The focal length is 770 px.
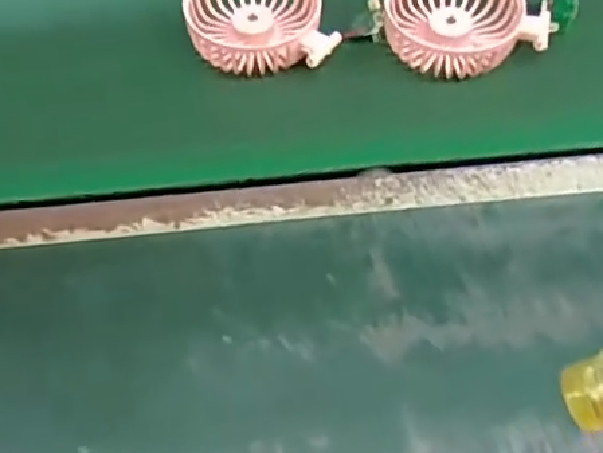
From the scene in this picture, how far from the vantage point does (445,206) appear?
0.433 meters

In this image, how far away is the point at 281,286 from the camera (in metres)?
0.404

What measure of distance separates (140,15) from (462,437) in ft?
1.474

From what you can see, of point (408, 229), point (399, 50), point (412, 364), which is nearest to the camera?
point (412, 364)

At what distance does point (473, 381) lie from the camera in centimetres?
37.8

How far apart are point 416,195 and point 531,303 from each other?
0.087 metres

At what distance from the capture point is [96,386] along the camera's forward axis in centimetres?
38.0

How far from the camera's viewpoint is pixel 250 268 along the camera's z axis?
0.409 metres

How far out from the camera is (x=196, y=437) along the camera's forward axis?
36.4 cm

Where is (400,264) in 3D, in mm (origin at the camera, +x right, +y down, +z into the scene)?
(53, 20, 413)

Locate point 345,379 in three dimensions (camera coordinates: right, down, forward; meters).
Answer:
(0.022, 0.075, 0.379)

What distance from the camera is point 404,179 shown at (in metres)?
0.446

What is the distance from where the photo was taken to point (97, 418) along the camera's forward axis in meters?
0.373

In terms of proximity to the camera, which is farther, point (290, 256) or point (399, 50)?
point (399, 50)

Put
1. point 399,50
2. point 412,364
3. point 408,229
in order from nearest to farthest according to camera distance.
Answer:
point 412,364 < point 408,229 < point 399,50

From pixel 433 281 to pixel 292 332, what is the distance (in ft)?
0.262

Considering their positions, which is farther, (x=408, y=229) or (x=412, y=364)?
(x=408, y=229)

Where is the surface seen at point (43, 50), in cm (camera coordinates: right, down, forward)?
(-20.7, -14.2, 61.1)

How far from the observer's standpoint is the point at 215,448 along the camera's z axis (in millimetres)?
361

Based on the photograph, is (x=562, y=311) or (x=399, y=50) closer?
(x=562, y=311)

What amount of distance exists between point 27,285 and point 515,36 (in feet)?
1.083

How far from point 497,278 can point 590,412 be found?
0.174m

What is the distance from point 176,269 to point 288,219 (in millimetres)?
68
